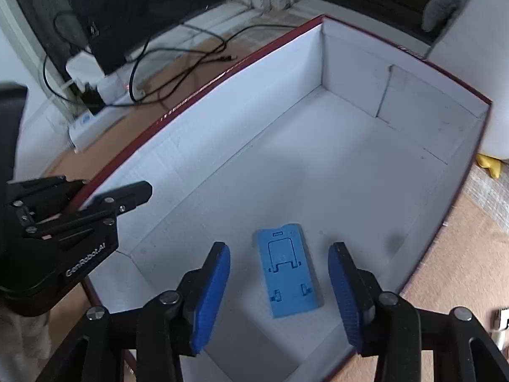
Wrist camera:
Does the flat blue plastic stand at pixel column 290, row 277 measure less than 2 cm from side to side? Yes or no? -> no
